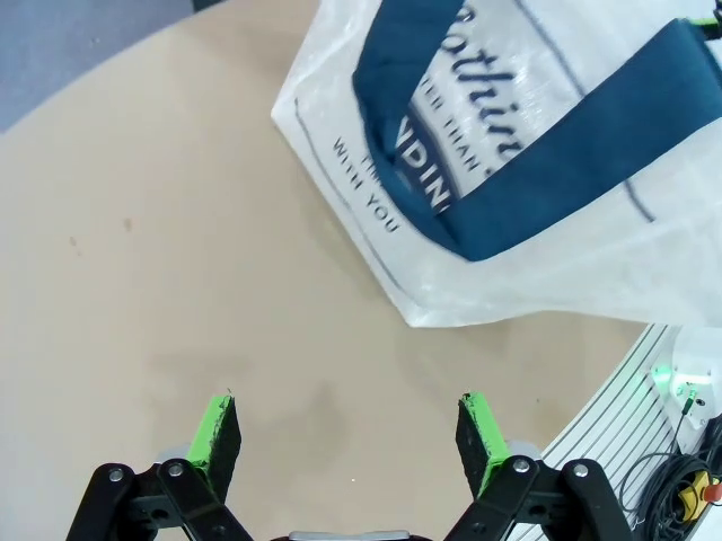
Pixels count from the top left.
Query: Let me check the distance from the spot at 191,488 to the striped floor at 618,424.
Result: Straight line: 493mm.
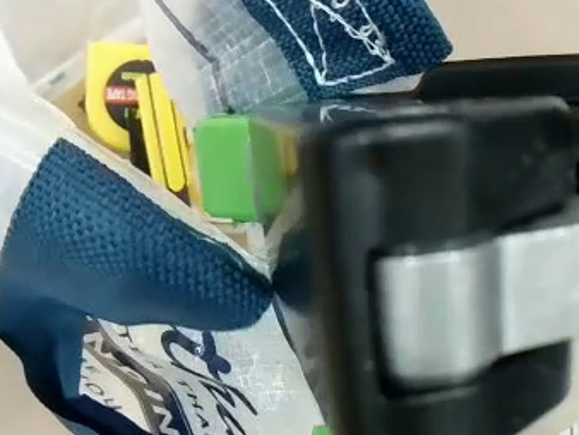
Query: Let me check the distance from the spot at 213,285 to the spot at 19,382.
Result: Straight line: 285mm.
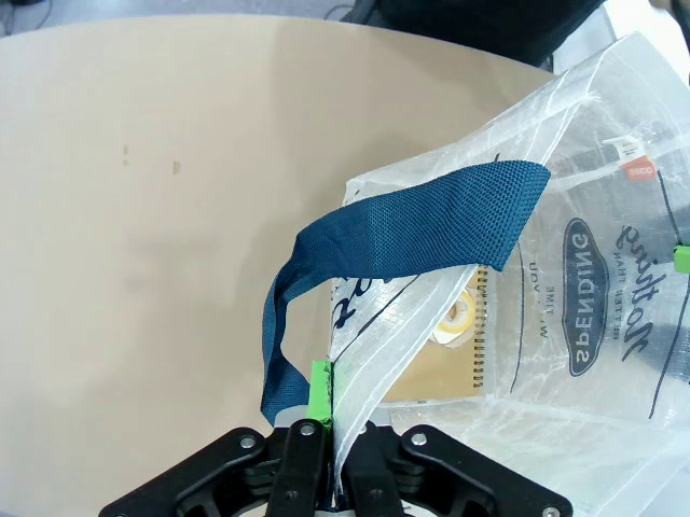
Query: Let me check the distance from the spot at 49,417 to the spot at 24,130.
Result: Straight line: 312mm.
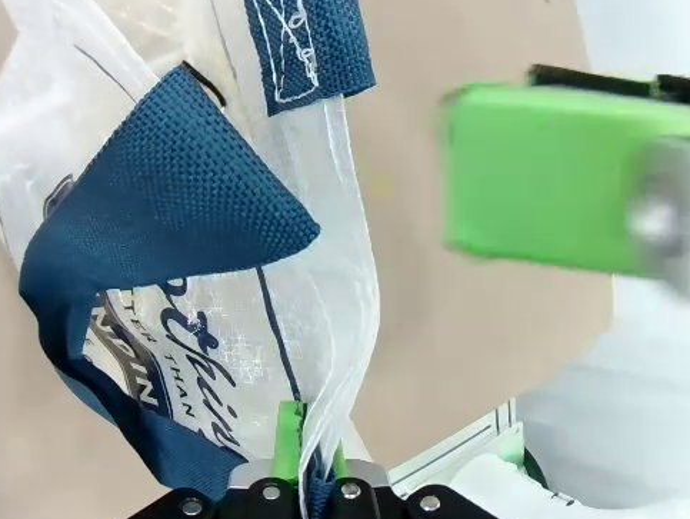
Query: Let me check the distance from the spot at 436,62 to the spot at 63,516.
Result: Straight line: 514mm.
